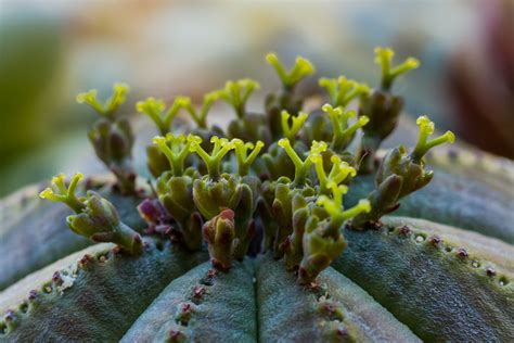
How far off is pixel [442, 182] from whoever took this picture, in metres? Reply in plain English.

Relative to the camera, pixel [442, 182] sits at a depth of 0.081 metres.

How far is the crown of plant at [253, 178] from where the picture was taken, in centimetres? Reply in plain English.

The crown of plant at [253, 178] is at a depth of 7.0 centimetres.

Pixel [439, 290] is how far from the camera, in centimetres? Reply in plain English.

From the viewpoint of this photo, pixel [439, 290] is 6.7 centimetres away.

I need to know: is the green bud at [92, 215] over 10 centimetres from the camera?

No

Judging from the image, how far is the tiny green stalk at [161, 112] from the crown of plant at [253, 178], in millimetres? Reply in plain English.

The straight-line distance between the tiny green stalk at [161, 112] and the crown of plant at [253, 178] is 11 millimetres.

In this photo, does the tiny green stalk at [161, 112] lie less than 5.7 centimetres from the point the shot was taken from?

No

